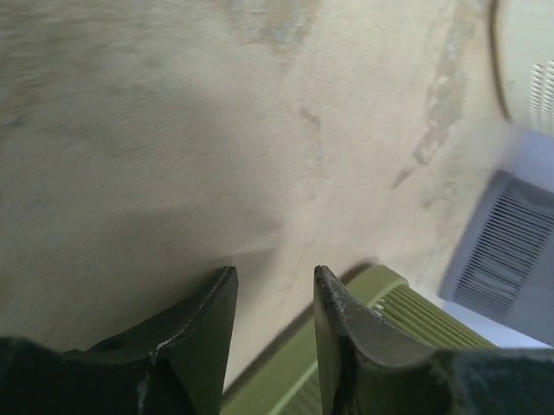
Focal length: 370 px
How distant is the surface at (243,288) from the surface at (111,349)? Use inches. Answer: 3.8
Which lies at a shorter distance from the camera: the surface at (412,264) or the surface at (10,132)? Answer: surface at (10,132)
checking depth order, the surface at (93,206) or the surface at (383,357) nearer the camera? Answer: surface at (383,357)
